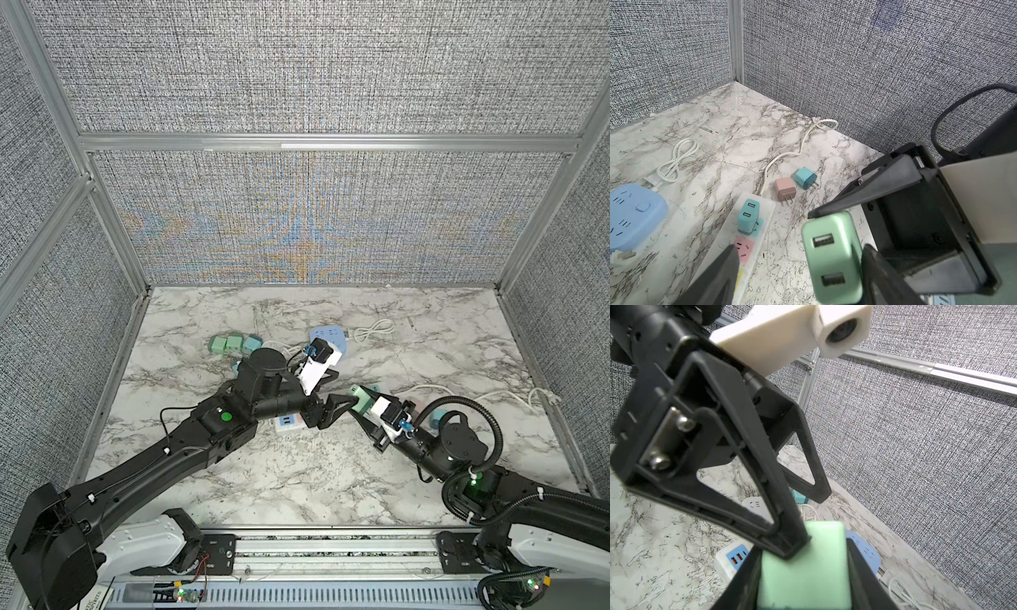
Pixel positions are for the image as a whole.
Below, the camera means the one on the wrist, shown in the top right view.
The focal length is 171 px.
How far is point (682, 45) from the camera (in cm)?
52.1
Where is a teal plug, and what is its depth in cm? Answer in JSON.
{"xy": [806, 177], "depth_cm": 42.1}
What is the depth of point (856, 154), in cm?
56.5
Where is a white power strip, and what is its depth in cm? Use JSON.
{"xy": [743, 246], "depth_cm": 28.6}
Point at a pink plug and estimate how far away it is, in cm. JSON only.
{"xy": [784, 188], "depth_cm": 38.7}
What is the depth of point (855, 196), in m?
0.117
